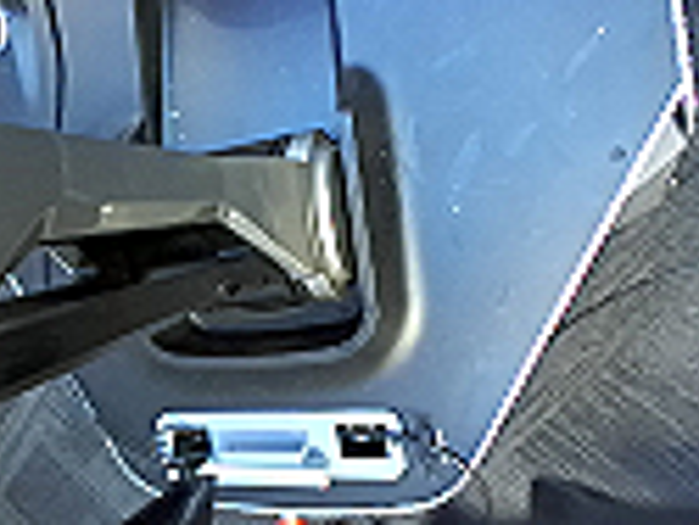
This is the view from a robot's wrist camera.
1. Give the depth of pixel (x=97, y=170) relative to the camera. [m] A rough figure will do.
~0.16 meters
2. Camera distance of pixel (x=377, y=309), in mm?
~397 millimeters
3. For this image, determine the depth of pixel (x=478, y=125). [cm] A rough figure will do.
~38 centimeters
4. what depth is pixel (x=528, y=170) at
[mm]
~375 millimeters
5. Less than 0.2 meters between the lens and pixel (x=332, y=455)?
no
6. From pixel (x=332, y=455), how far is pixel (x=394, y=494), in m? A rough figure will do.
~0.06 meters
